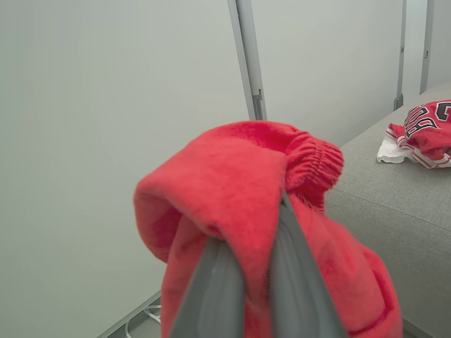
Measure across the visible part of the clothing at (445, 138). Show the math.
True span: about 12.1 cm
Endpoints: (444, 100), (446, 167)
Span in pixels = sqrt((446 - 444)^2 + (167 - 100)^2) = 67 px
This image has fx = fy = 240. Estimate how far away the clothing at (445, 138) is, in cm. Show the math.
Distance from the camera = focal length * true span / span in pixels = 240 * 12.1 / 67 = 43.3 cm
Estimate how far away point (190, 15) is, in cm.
55.5
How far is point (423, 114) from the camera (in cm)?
43.6
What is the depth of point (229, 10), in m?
0.619
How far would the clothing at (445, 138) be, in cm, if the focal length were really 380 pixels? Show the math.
Distance from the camera = focal length * true span / span in pixels = 380 * 12.1 / 67 = 68.6 cm
